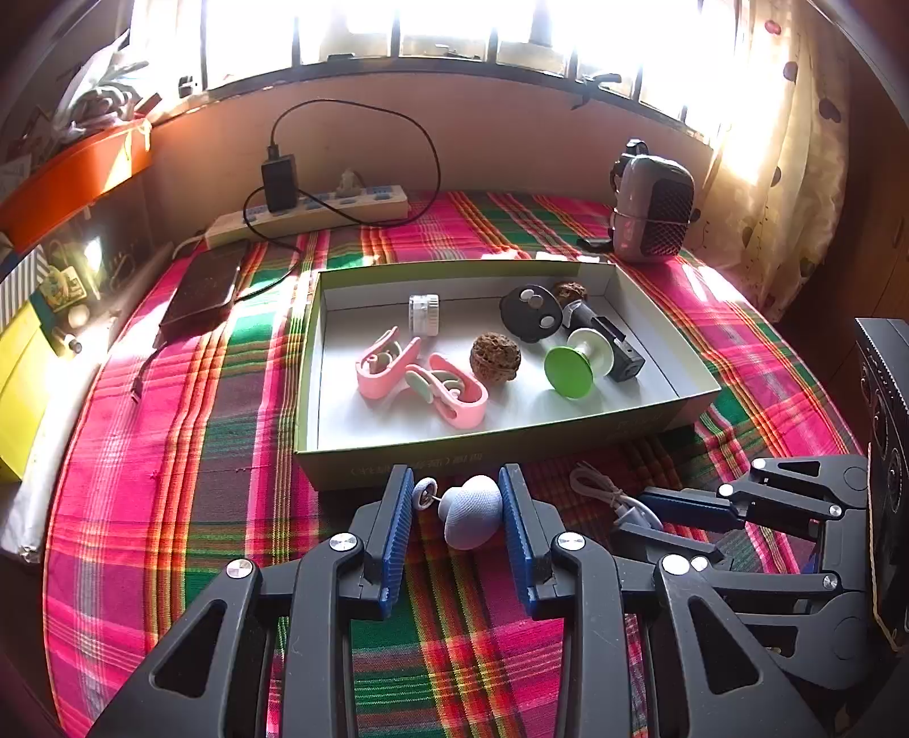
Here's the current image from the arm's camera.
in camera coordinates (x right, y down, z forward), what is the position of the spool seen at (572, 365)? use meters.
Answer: 0.066, -0.011, 0.188
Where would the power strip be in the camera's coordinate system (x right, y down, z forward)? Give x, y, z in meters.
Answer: -0.089, -0.210, 0.358
